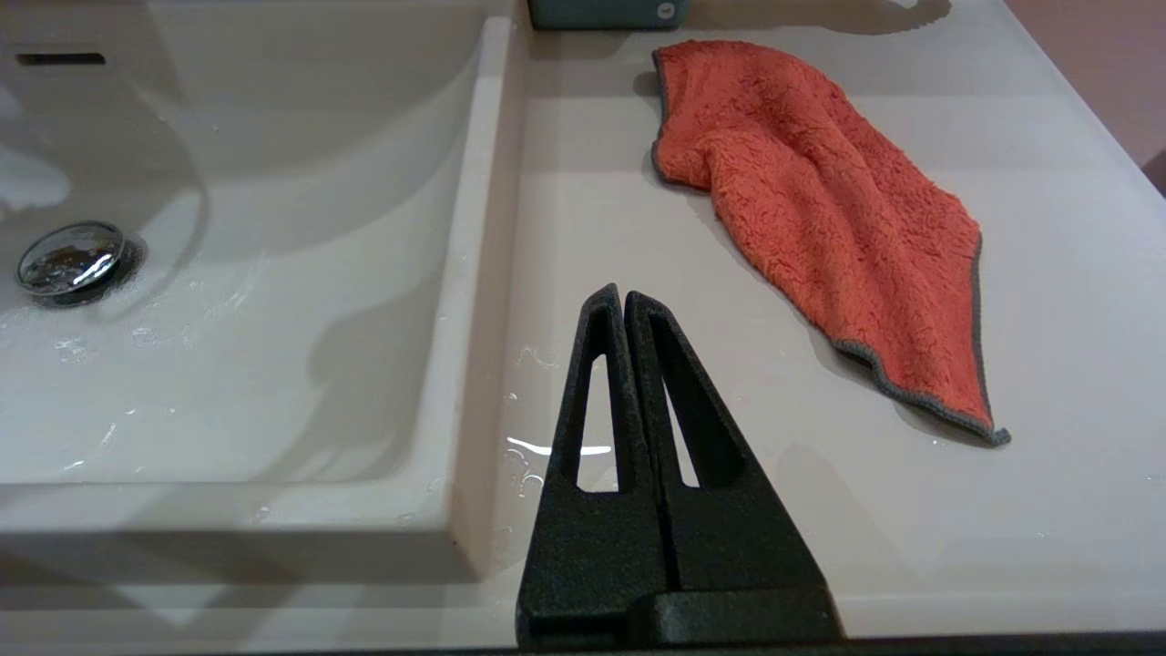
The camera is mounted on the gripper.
Q: Is the drain plug or the orange-red terry towel seen at column 856, row 235 the larger object in real life?
A: the orange-red terry towel
Q: camera frame: the location of the drain plug seen at column 78, row 258 relative to the sink basin seen at column 249, row 406, as left/right, up/down, forward/back distances? In centimetres, please.
A: left 14.5 centimeters; up 8.7 centimeters; forward 6.0 centimeters
Q: In this image, would the drain plug be right or left of the orange-red terry towel seen at column 856, row 235?
A: left
Q: Looking at the frame, which way is the sink basin seen at column 249, row 406 from the orange-red terry towel seen at column 856, row 235, up or down?
A: down
